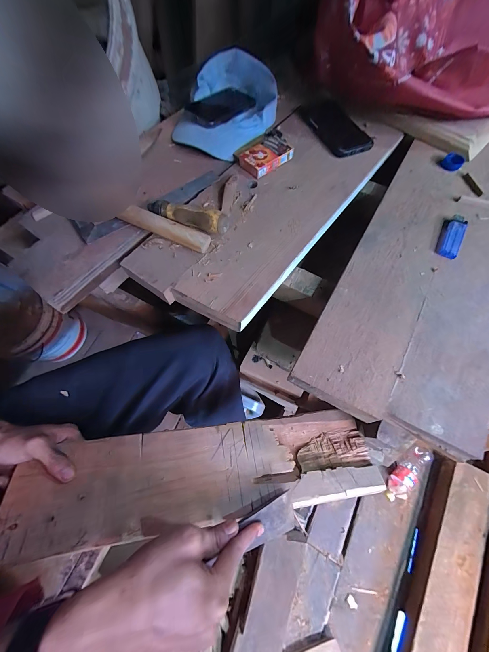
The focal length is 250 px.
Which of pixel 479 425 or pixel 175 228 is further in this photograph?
pixel 175 228

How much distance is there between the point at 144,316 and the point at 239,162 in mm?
386

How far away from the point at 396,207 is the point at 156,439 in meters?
0.521

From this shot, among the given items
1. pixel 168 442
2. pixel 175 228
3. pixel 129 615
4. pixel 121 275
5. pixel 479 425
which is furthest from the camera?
pixel 121 275

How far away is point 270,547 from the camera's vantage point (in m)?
0.720

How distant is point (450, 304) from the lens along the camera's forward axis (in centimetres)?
34.3

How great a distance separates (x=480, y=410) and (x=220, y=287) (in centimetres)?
35.1

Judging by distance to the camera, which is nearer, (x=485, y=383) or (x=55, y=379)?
(x=485, y=383)

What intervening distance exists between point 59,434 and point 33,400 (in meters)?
0.071

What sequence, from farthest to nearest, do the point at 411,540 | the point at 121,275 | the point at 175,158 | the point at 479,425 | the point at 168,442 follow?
1. the point at 411,540
2. the point at 121,275
3. the point at 175,158
4. the point at 168,442
5. the point at 479,425

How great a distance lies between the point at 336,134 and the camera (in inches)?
17.94

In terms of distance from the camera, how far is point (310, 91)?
511 mm

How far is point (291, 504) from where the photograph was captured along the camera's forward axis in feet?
1.023

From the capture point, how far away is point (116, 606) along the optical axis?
18.6 cm

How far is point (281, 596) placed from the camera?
675mm

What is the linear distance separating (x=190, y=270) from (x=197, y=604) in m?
0.351

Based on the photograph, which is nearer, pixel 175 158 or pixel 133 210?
pixel 133 210

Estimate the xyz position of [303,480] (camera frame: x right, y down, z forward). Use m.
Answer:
(0.079, 0.207, 0.334)

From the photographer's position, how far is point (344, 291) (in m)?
0.356

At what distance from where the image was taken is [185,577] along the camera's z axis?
0.661ft

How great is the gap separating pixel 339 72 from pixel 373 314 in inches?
17.65

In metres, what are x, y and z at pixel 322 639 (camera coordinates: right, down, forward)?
(0.216, 0.871, 0.694)

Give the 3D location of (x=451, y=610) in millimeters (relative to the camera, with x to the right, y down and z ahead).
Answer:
(551, 757, 664)
